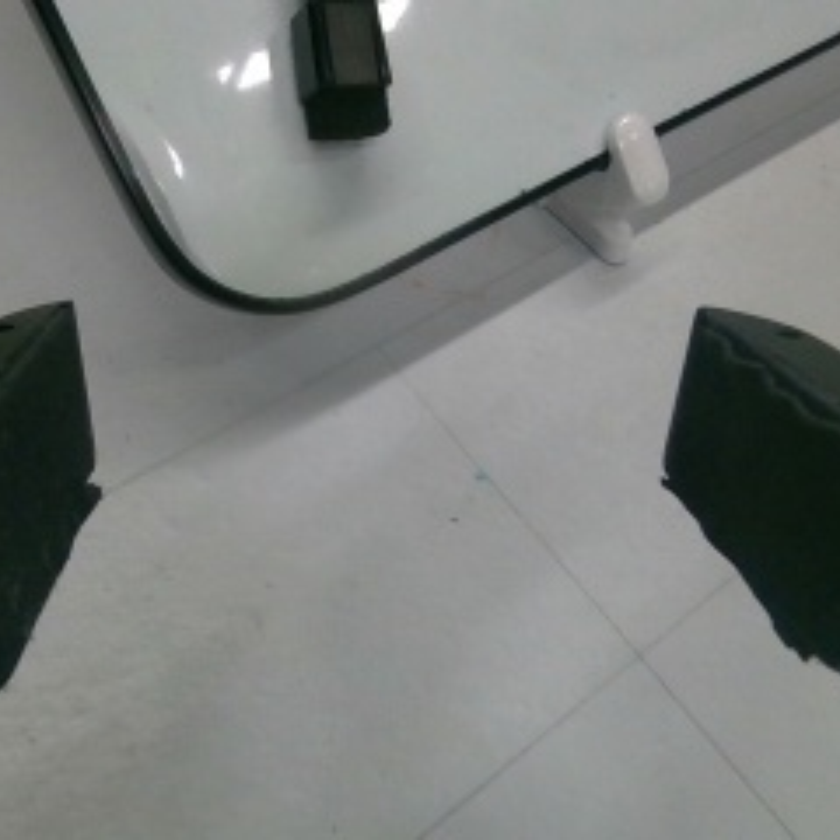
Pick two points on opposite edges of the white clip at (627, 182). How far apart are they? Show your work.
Actual size ≈ 3.1 cm
Edge pixels: (581, 236), (661, 144)
Apparent size = √((661 - 581)² + (236 - 144)²) = 122 px
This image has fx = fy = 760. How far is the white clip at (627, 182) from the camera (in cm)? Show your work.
Distance from the camera = focal length × actual size / apparent size = 760 × 3.1 / 122 = 19.3 cm
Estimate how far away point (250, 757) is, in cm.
14.2
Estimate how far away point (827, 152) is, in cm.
23.8
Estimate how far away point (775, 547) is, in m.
0.082
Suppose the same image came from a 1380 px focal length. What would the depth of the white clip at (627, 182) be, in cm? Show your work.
Distance from the camera = focal length × actual size / apparent size = 1380 × 3.1 / 122 = 35.1 cm
